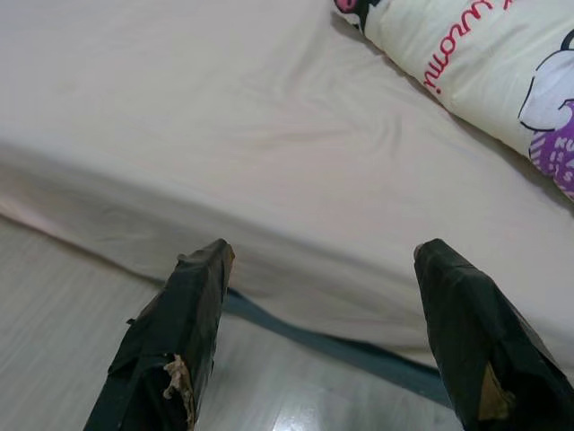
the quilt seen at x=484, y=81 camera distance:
38.1 centimetres
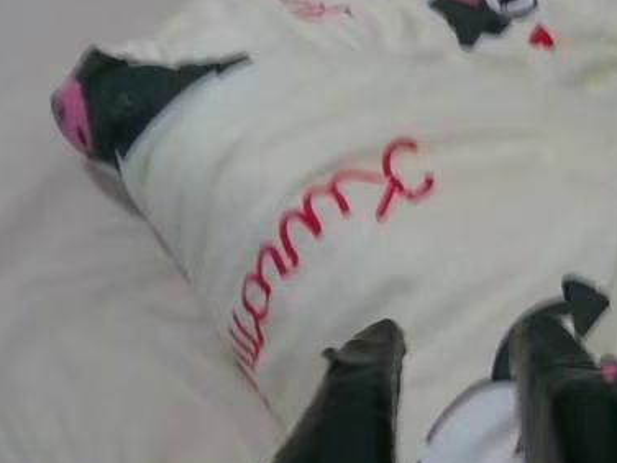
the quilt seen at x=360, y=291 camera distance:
23.2 centimetres
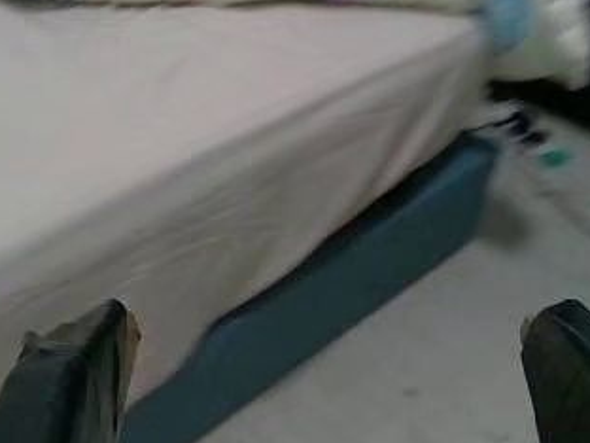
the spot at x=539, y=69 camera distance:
99.8 centimetres
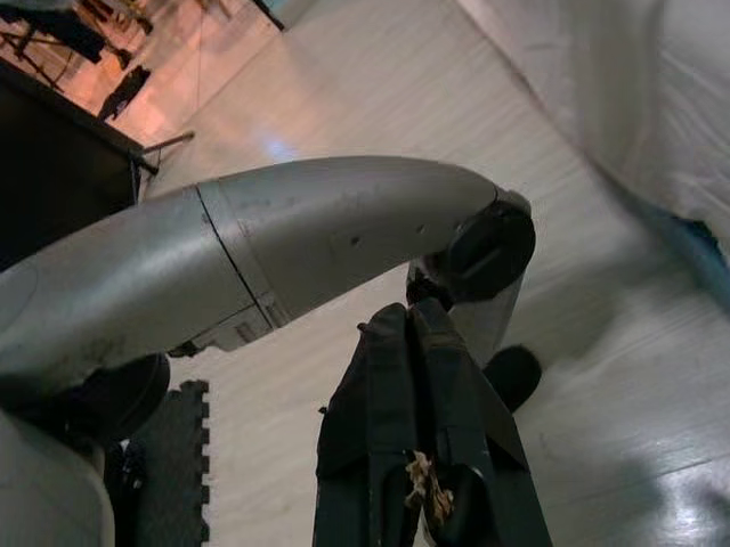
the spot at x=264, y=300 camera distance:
22.4 centimetres
